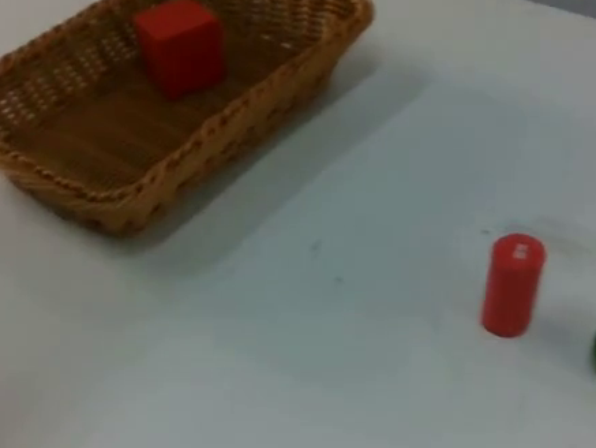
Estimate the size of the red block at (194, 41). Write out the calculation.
Real span ≈ 6.1 cm
Edges: (145, 59), (222, 32)
Span in pixels = √((222 − 145)² + (59 − 32)²) = 82 px
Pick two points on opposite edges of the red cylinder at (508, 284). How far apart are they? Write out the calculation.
Real span ≈ 2.7 cm
Edges: (487, 279), (536, 291)
Span in pixels = √((536 − 487)² + (291 − 279)²) = 50 px
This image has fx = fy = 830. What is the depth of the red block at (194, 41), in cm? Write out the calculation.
Distance = focal length × real span ÷ span in pixels = 830 × 6.1 ÷ 82 = 61.7 cm
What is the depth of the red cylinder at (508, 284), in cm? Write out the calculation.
Distance = focal length × real span ÷ span in pixels = 830 × 2.7 ÷ 50 = 44.8 cm
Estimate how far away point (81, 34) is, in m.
0.637
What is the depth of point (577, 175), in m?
0.580
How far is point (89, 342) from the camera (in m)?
0.510
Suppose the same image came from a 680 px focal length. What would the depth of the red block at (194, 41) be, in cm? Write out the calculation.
Distance = focal length × real span ÷ span in pixels = 680 × 6.1 ÷ 82 = 50.6 cm
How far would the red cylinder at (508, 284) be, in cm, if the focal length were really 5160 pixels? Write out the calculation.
Distance = focal length × real span ÷ span in pixels = 5160 × 2.7 ÷ 50 = 278.6 cm
